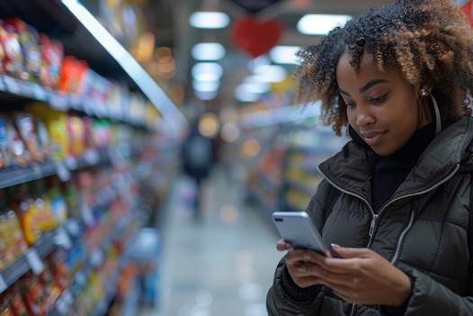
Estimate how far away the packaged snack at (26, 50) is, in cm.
240.8
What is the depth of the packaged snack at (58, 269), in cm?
276.6
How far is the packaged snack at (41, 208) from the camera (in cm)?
260.9
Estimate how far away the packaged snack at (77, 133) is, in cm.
322.3
